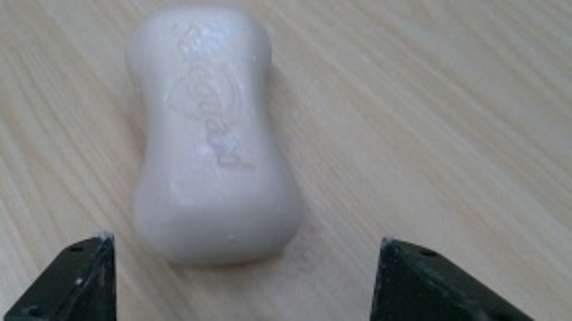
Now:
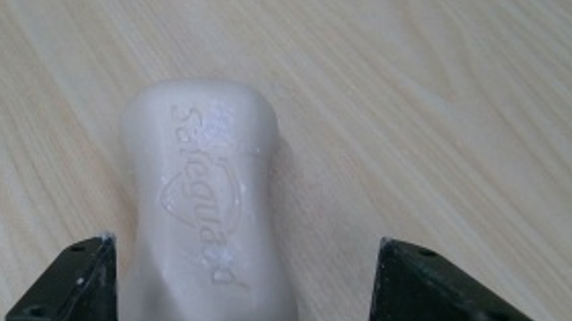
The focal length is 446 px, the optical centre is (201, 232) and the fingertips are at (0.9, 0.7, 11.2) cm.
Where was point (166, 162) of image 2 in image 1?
[170, 69]
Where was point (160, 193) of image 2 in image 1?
[166, 94]
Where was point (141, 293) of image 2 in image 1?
[153, 182]
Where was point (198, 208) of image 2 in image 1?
[202, 104]
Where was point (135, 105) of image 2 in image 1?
[139, 29]
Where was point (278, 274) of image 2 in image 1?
[279, 161]
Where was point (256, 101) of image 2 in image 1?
[249, 19]
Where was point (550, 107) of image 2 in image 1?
[527, 31]
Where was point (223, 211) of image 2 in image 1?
[225, 106]
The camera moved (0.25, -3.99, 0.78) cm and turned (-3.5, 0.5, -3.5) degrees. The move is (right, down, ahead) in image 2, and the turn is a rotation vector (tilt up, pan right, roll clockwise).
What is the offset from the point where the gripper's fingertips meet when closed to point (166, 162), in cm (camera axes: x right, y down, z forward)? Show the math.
Same point in image 1: (170, 69)
Lens distortion: small
Corrected for the turn = (170, 69) rotated by (3.5, -0.5, 3.5) degrees = (176, 36)
Parallax in y = 36 - 162 = -126 px
Pixels from centre = 36 - 232 = -196 px
Depth = (focal length * move down - pixels from centre * move ahead) / parallax = (446 * (-3.99) - (-196) * 0.78) / (-126) = (-1779.54 - (-152.88)) / (-126) = -1626.66 / (-126) = 12.9 cm
Right of the camera = (x - centre x) * depth / focal length = (166 - 201) * 12.9 / 446 = -1.0 cm
Down from the camera = (y - centre y) * depth / focal length = (162 - 232) * 12.9 / 446 = -2.0 cm
Offset = (right, down, depth) - fingertips = (-1.0, -2.0, 12.9) - (0.9, 0.7, 11.2) = (-1.9, -2.7, 1.7) cm
Between the fingers? no
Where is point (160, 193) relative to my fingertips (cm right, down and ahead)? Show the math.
Same point in image 1: (166, 94)
Lens distortion: small
Corrected for the turn = (166, 94) rotated by (3.5, -0.5, 3.5) degrees = (171, 61)
Parallax in y = 61 - 193 = -132 px
Pixels from centre = 61 - 232 = -171 px
Depth = (focal length * move down - pixels from centre * move ahead) / parallax = (446 * (-3.99) - (-171) * 0.78) / (-132) = (-1779.54 - (-133.38)) / (-132) = -1646.16 / (-132) = 12.5 cm
Right of the camera = (x - centre x) * depth / focal length = (160 - 201) * 12.5 / 446 = -1.1 cm
Down from the camera = (y - centre y) * depth / focal length = (193 - 232) * 12.5 / 446 = -1.1 cm
Offset = (right, down, depth) - fingertips = (-1.1, -1.1, 12.5) - (0.9, 0.7, 11.2) = (-2.0, -1.8, 1.3) cm
Between the fingers? no
